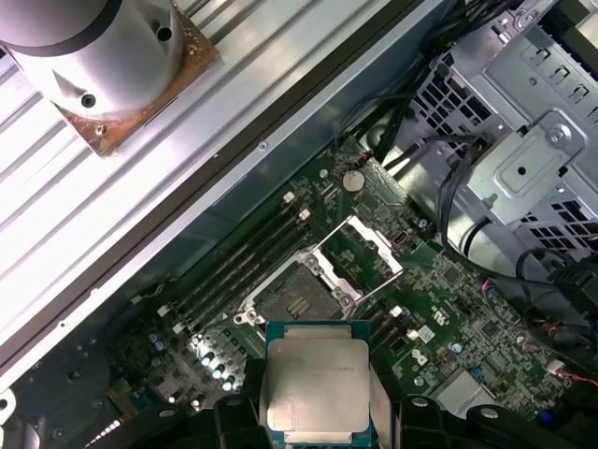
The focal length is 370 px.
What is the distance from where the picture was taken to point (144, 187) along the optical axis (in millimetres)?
366

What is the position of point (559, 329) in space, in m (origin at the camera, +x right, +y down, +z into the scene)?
(0.231, 0.089, 0.322)

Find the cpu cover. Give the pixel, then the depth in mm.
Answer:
(360, 254), 336 mm

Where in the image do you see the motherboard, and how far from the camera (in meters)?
(439, 281), 0.334 meters

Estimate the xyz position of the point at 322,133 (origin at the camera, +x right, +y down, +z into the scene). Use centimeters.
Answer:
(2.0, -7.3, 28.7)

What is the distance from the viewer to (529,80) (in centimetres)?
26.2

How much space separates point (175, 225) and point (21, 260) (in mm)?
274

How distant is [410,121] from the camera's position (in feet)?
1.189

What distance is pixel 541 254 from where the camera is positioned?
35.0cm

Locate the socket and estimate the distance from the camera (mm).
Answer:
[293,302], 332 mm

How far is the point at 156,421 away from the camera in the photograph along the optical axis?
3.82 inches

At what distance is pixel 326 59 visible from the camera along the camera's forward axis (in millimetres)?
194

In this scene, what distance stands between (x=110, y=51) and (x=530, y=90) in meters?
0.318

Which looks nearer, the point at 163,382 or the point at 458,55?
the point at 458,55

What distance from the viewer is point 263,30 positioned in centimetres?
37.4

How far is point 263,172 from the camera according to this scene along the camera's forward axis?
0.851 feet

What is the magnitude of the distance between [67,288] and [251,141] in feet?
0.394

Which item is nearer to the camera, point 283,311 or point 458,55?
point 458,55

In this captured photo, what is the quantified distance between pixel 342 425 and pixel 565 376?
286mm

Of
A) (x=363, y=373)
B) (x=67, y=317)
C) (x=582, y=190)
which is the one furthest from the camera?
(x=582, y=190)
